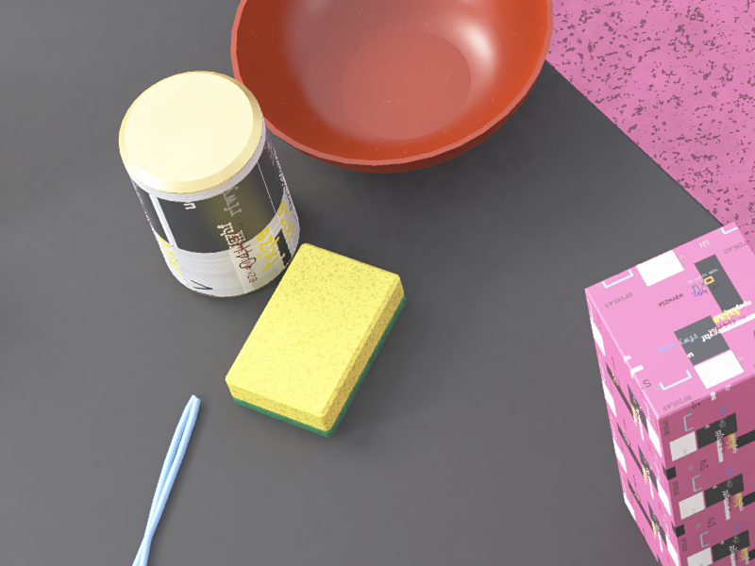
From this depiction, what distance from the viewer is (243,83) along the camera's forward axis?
4.851 feet

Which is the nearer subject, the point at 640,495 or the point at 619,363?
the point at 619,363

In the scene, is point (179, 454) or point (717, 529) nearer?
point (717, 529)

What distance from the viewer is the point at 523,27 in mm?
1503

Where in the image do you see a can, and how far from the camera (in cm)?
(209,183), 138.5 cm

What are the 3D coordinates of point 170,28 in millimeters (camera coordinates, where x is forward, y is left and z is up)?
(1576, 117, 144)

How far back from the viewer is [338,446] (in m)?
1.419

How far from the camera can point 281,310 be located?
143.7cm

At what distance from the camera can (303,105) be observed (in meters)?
1.517

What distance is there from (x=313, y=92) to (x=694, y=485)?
1.302 ft

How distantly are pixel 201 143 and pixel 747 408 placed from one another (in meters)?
0.343

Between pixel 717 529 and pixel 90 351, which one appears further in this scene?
pixel 90 351

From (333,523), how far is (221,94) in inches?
8.78

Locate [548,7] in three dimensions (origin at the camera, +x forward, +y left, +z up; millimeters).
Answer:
(1471, -90, 146)

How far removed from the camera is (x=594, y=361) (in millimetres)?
1421

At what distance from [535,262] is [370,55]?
16.6cm

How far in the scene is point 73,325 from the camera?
148.3cm

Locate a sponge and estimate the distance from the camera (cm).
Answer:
[316, 340], 142.4 cm

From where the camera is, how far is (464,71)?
1.523 metres
